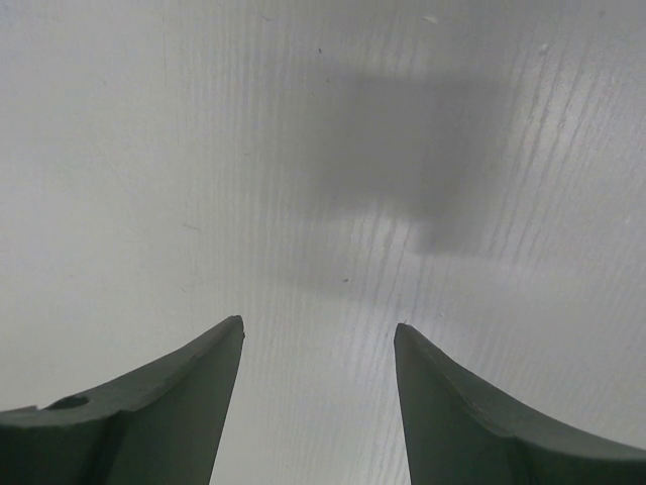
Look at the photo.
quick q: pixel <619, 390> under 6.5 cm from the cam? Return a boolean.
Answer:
False
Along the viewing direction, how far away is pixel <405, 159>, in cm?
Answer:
Approx. 14.4 cm
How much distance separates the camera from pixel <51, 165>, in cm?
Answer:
Approx. 19.7 cm
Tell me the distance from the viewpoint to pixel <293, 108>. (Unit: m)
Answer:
Approx. 0.146 m
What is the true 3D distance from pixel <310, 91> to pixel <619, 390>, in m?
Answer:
Approx. 0.171 m
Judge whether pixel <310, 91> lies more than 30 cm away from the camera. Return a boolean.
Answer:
False
